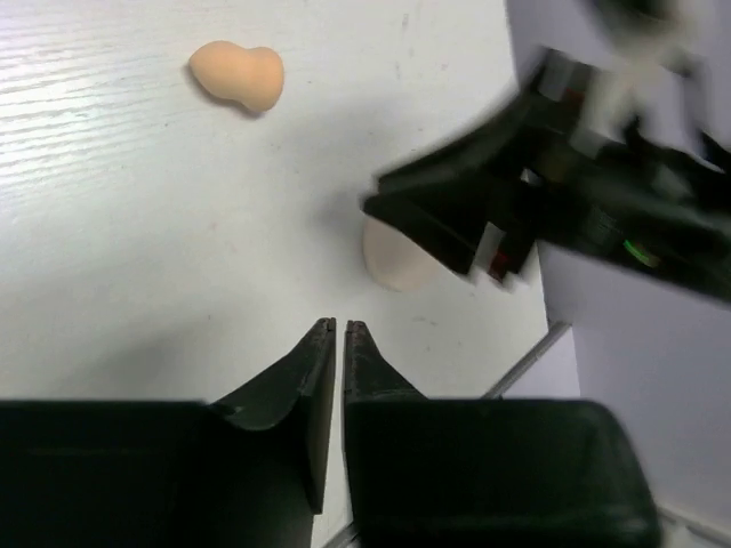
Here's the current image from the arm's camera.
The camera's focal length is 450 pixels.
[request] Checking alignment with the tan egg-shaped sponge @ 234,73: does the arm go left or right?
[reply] Left.
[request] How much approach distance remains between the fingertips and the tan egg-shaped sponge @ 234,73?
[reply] About 7.3 inches.
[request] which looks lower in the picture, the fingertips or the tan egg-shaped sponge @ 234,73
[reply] The fingertips.
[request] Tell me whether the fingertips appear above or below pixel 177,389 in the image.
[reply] Above.
